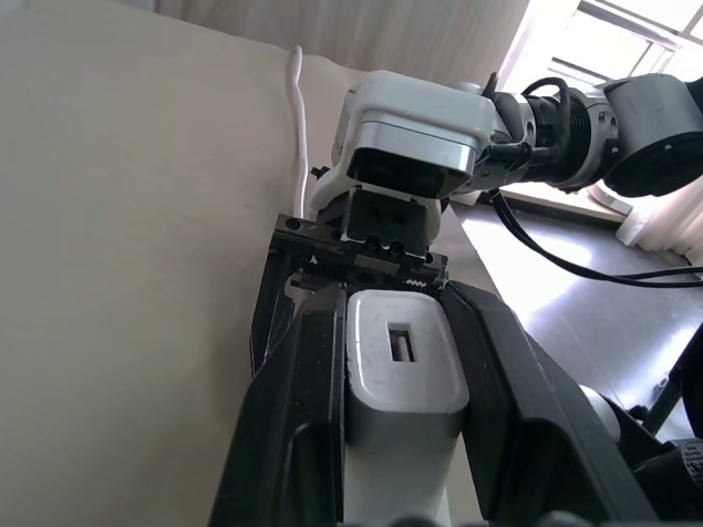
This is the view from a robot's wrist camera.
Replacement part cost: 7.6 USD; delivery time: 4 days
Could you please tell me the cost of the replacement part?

7.6 USD

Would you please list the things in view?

A white and black robot arm, a black gripper, a white object with a slot, a white cable, black cables, a pale surface, a curtain and a window.

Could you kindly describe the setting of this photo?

It is an indoor room with a plain beige surface, a shiny grey floor and bright light coming through a window.

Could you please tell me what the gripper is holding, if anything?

A white, rounded block-like object with a small rectangular slot.

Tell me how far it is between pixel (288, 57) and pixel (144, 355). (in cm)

49.4

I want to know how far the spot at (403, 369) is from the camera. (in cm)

7.8

